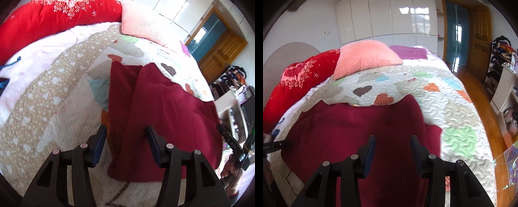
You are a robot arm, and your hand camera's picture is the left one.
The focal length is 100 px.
Point (116, 129) is at a depth of one hundred forty-five millimetres.
The heart-patterned quilt @ (52, 99) is at a depth of one hundred thirty-one millimetres.
The dark red garment @ (159, 114) is at a depth of one hundred fifty-one millimetres.
Point (139, 22) is at a depth of three hundred thirty-two millimetres.
